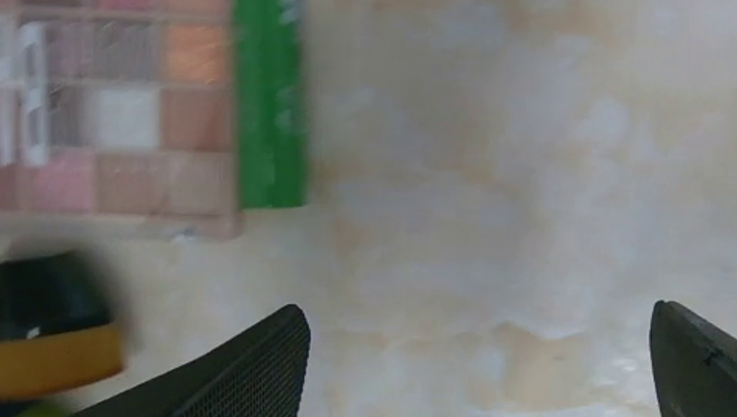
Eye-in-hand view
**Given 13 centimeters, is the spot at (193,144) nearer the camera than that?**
nope

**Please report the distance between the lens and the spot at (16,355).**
19.6 centimeters

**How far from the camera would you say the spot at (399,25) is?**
20.2 centimeters

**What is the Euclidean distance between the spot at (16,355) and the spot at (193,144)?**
7.4 centimeters

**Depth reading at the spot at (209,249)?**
21.4 centimeters

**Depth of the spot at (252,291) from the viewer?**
21.4 centimeters

